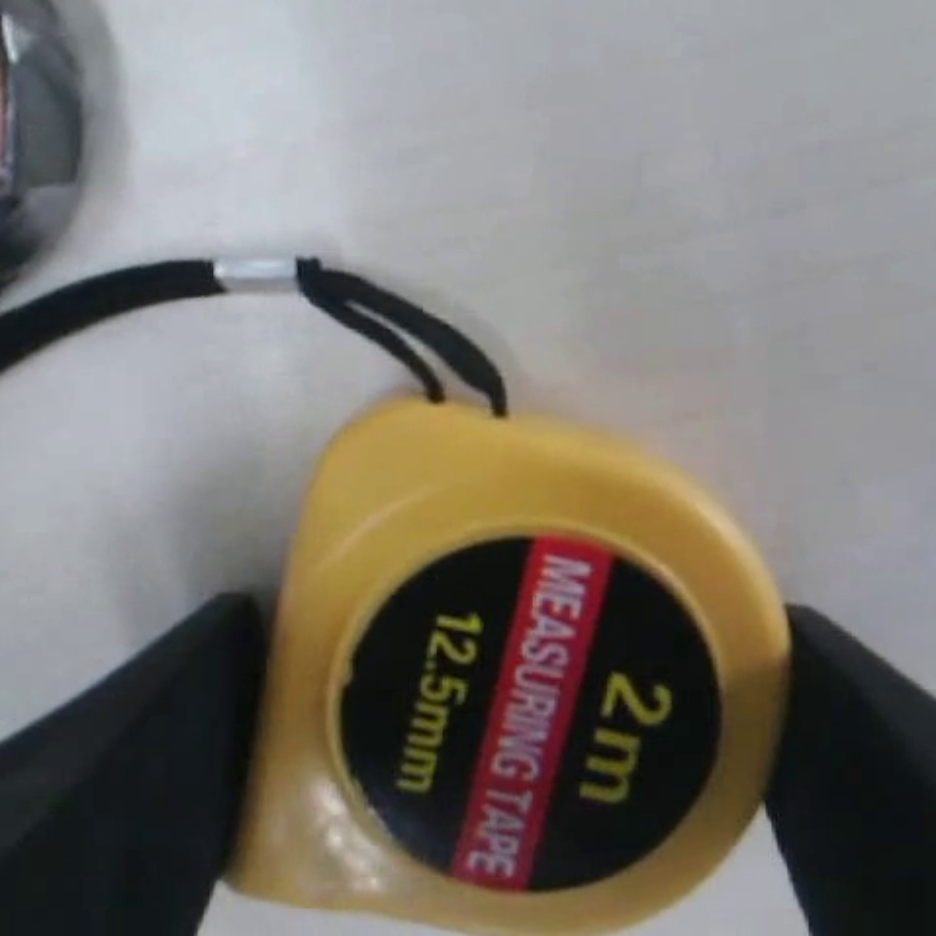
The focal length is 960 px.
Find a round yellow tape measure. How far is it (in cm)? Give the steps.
Pixel: (527, 700)
Edge pixels: (275, 636), (780, 728)
Apparent size = √((780 - 275)² + (728 - 636)²) = 513 px
True size ≈ 5.1 cm
Depth = focal length · true size / apparent size = 960 · 5.1 / 513 = 9.5 cm
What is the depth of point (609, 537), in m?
0.10
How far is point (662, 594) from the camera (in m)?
0.10
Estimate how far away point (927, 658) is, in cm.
12.6
